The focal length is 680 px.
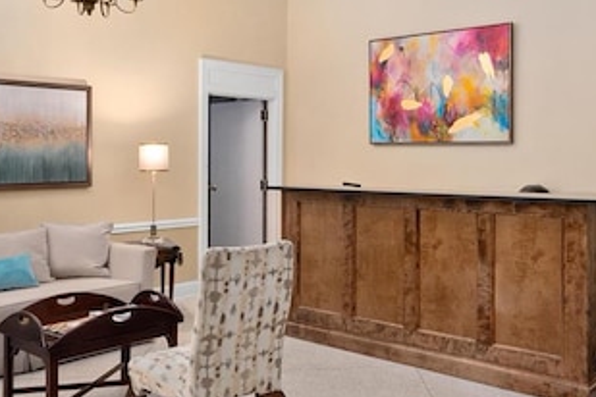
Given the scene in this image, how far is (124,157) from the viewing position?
19.7 feet

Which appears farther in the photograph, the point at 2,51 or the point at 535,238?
the point at 2,51

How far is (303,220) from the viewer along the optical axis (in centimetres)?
493

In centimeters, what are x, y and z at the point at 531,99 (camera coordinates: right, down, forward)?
(191, -81, 534)

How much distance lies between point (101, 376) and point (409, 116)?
11.5 feet

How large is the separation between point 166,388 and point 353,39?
14.9ft

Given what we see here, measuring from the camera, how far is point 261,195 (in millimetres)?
7280

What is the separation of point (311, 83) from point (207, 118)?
1204 mm

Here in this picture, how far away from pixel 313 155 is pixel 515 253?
3564mm

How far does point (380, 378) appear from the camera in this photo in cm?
411

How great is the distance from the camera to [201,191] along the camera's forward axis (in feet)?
21.4

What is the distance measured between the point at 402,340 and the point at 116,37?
349 cm

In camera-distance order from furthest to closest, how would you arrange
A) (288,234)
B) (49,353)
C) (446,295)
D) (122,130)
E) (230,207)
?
(230,207) → (122,130) → (288,234) → (446,295) → (49,353)

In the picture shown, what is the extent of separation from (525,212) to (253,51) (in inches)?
156

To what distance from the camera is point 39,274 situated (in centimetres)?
498

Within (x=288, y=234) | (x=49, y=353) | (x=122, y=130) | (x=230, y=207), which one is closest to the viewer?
(x=49, y=353)

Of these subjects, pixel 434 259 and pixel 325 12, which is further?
pixel 325 12

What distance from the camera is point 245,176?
746 cm

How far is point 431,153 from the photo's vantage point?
6082 millimetres

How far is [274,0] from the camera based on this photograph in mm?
7105

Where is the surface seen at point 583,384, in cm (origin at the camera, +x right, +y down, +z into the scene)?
(152, 99, 352)

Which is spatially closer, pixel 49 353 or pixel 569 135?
pixel 49 353

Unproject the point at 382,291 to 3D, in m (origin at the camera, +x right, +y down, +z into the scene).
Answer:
(0.57, 0.61, 4.48)
